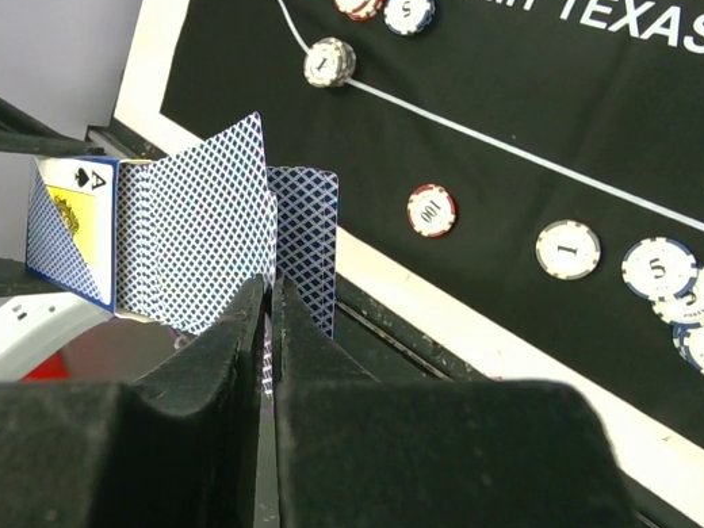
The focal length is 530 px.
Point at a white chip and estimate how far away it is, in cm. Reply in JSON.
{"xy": [566, 245], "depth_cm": 36.0}
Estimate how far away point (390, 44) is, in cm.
44.7
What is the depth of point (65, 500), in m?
0.034
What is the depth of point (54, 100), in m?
0.695
